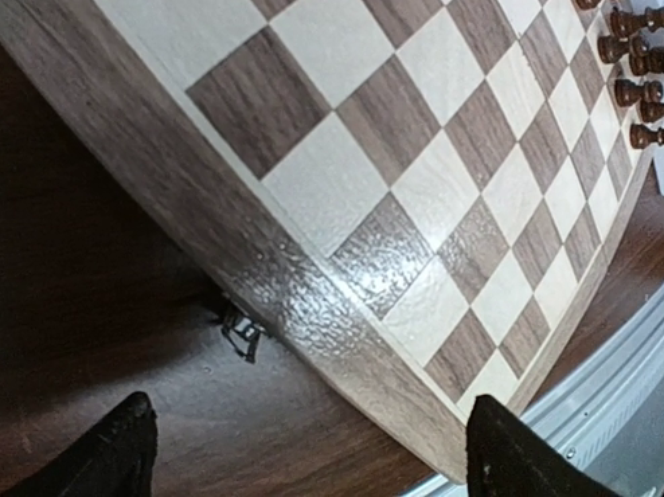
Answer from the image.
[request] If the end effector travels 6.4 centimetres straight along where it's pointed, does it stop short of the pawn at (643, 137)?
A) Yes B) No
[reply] A) Yes
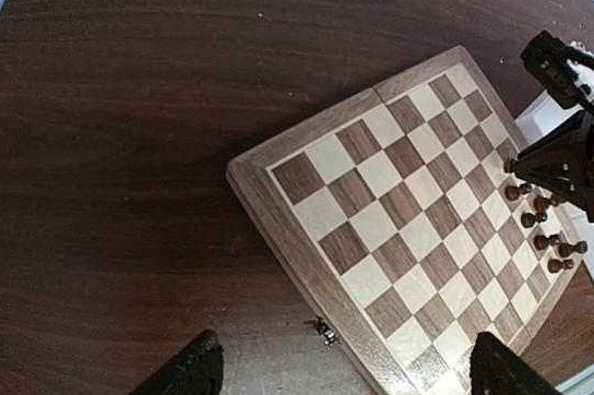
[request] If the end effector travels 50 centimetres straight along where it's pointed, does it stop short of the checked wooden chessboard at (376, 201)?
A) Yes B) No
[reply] B) No
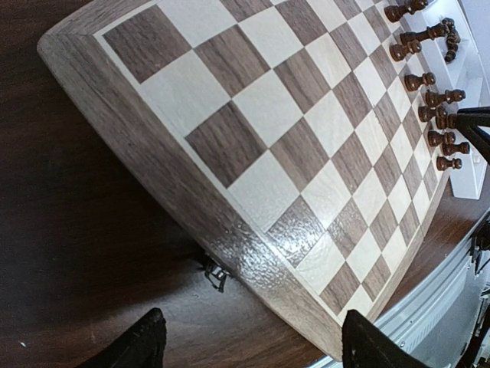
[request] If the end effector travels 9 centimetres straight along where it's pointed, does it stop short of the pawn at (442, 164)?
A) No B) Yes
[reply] B) Yes
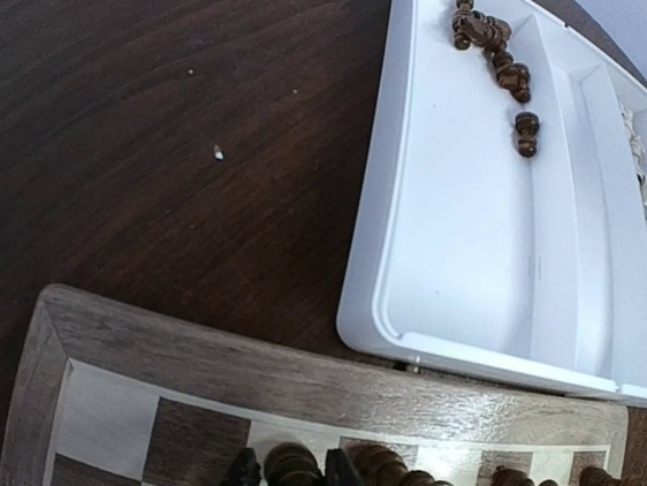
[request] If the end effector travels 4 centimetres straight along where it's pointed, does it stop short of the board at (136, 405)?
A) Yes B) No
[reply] B) No
